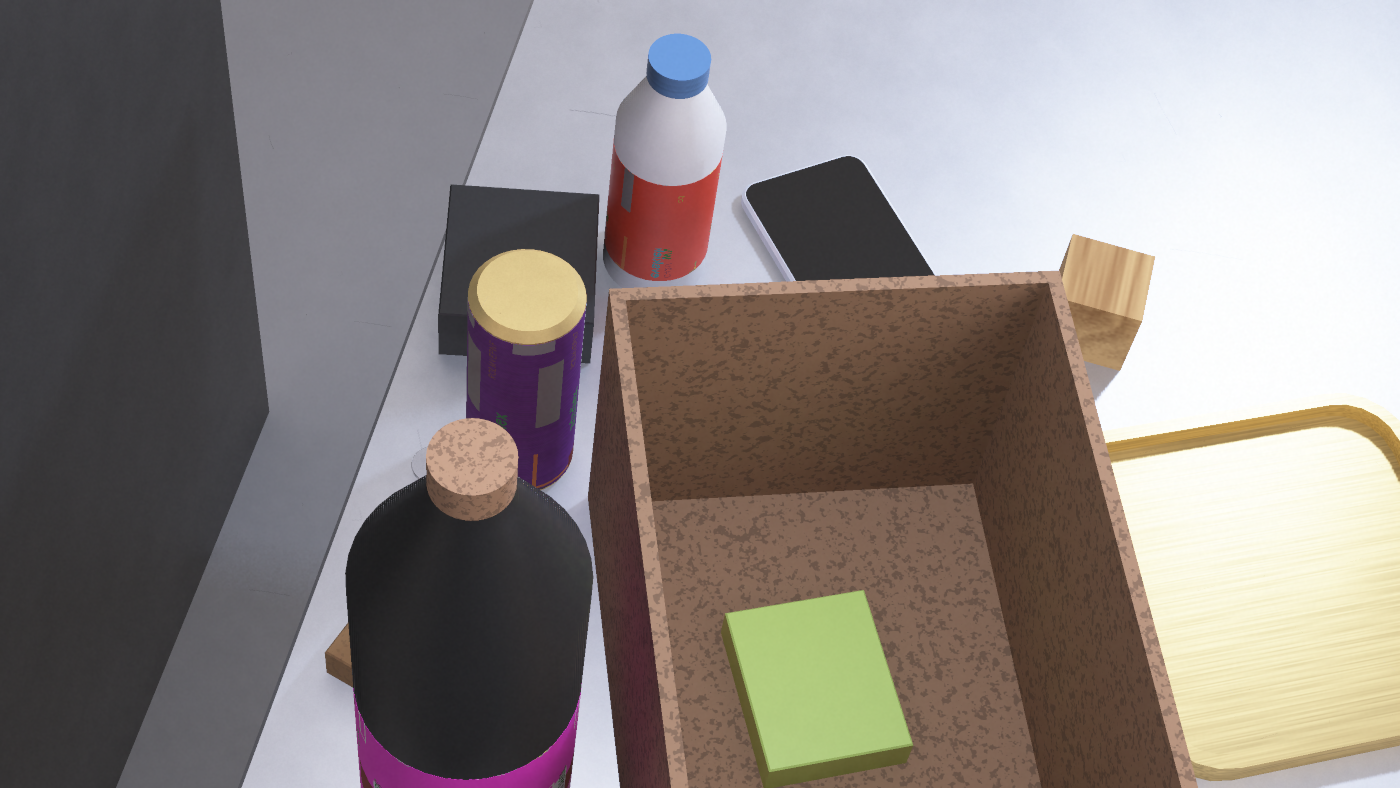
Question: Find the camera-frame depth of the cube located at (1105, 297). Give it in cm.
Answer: 112.0cm.

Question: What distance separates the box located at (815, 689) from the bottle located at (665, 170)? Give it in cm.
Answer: 26.1cm.

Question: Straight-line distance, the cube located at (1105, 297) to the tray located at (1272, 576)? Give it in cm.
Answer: 16.3cm.

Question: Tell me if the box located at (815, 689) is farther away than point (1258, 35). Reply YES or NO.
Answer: NO.

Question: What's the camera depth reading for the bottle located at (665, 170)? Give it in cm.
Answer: 106.2cm.

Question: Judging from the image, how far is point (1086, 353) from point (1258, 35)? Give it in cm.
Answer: 27.9cm.

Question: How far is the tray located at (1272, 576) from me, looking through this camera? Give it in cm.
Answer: 108.3cm.

